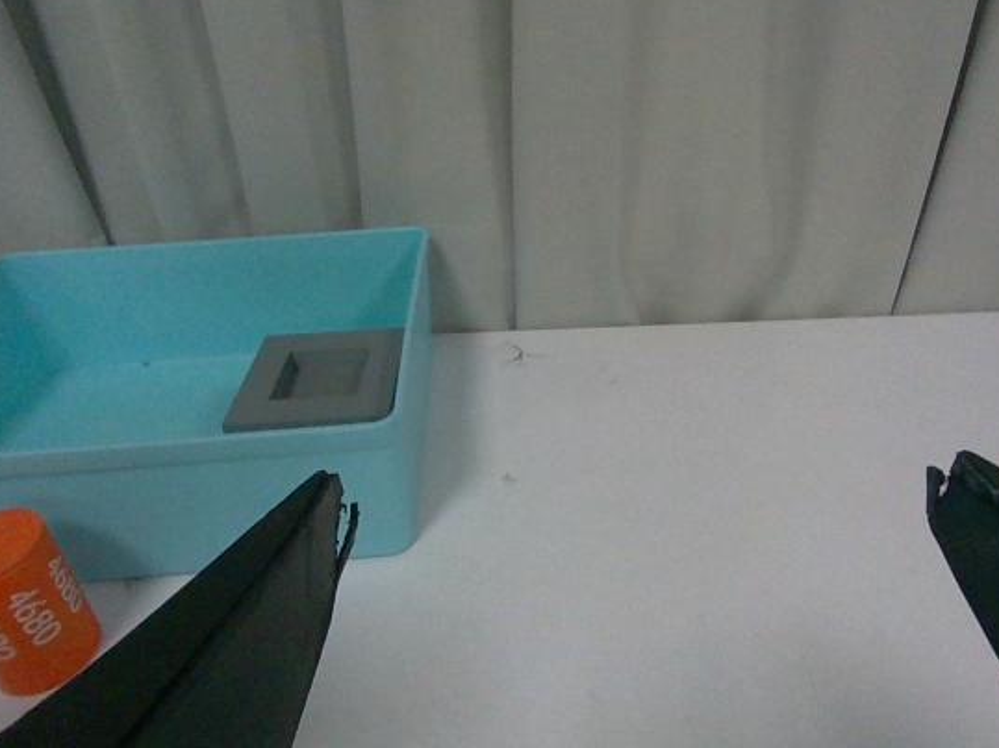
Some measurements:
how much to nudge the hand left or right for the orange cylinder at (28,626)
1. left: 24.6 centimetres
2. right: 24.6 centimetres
1

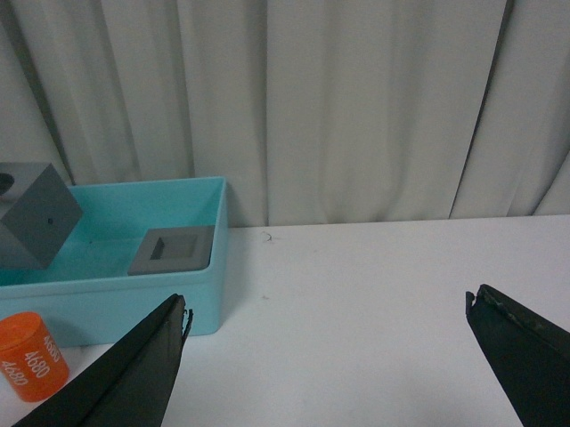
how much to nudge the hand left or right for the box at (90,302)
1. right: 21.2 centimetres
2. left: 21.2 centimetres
2

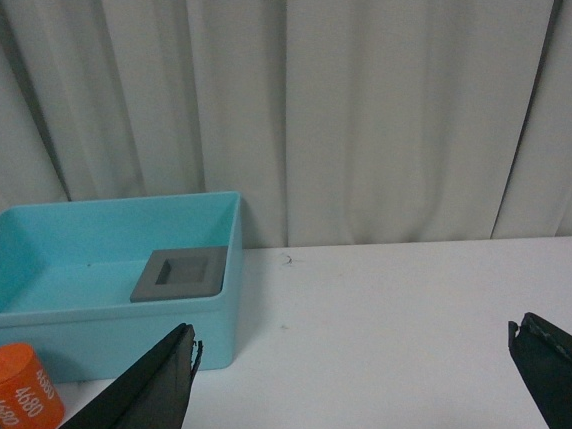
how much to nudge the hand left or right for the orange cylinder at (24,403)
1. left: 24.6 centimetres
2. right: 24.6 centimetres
1

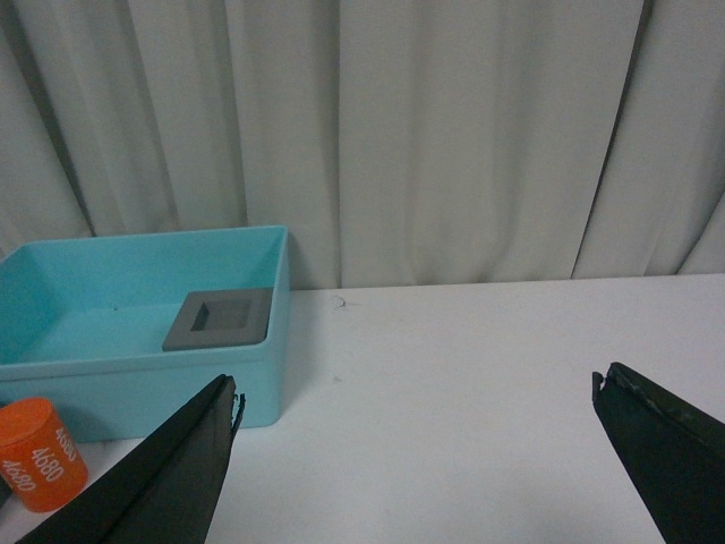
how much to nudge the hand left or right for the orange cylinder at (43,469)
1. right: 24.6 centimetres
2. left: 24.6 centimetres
2

